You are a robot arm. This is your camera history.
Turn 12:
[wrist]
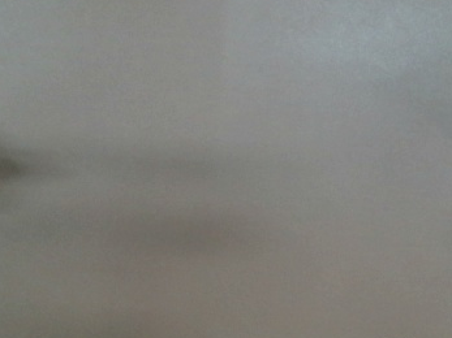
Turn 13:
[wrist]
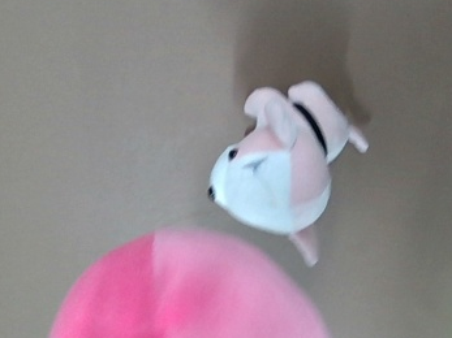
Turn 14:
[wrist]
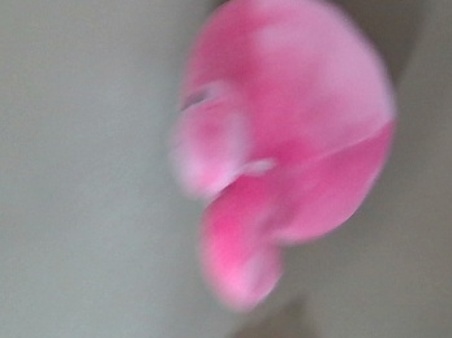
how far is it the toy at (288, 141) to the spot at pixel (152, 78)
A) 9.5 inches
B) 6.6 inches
B
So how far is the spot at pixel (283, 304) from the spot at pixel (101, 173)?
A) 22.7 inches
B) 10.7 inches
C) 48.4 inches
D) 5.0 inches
B
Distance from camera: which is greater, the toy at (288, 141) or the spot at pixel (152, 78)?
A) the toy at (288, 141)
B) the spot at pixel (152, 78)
B
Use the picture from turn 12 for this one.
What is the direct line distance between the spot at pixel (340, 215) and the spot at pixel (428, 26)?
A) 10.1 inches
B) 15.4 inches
A
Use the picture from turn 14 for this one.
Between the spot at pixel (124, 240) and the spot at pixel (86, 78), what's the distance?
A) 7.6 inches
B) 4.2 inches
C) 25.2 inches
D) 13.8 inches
A
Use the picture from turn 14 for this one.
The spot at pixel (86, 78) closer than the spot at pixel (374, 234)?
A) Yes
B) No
A
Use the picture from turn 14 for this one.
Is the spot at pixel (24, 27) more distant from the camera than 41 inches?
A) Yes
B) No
B
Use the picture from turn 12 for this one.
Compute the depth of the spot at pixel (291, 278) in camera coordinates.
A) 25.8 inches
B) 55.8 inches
A
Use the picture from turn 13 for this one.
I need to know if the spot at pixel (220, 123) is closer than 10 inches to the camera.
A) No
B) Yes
A
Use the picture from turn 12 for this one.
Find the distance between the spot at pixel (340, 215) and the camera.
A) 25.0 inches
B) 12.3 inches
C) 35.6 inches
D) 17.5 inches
A
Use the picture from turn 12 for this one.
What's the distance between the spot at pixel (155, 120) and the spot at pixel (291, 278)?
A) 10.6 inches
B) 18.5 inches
A
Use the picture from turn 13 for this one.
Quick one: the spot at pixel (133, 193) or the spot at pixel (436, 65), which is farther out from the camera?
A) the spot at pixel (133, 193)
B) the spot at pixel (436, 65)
A
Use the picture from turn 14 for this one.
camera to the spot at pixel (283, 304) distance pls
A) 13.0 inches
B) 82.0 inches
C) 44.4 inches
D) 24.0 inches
D
